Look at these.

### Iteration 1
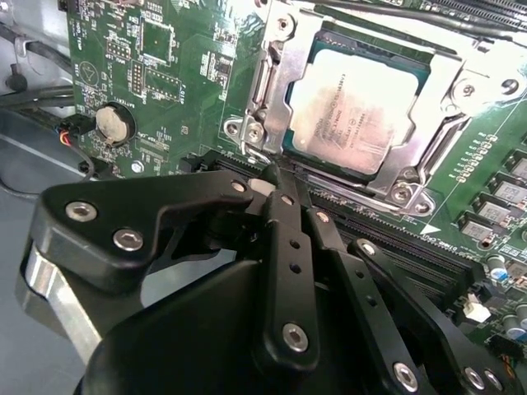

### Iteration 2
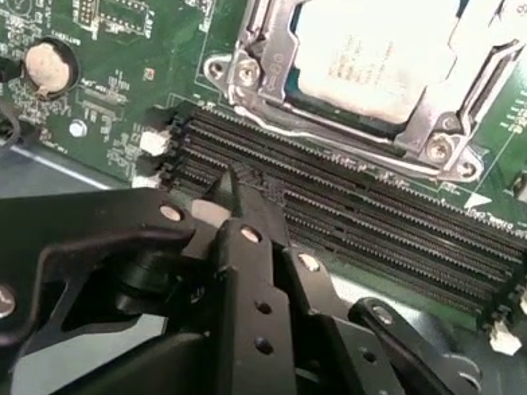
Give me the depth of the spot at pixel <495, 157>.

185 mm.

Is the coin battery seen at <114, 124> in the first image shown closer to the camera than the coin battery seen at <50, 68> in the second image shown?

Yep.

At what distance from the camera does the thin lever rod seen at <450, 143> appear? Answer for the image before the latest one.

123 mm.

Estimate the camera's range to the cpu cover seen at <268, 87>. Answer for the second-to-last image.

135 mm.

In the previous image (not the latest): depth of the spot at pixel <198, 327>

63 mm.

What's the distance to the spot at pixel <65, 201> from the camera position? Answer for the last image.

93 mm.

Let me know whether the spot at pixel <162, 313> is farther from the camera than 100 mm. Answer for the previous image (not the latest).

Nope.

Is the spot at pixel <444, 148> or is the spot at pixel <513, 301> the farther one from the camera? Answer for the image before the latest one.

The spot at pixel <513, 301>.

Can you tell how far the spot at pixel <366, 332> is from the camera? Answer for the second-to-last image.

72 mm.

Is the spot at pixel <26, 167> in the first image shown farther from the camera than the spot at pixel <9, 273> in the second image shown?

Yep.

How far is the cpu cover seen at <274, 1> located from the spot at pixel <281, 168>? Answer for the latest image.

61 mm.

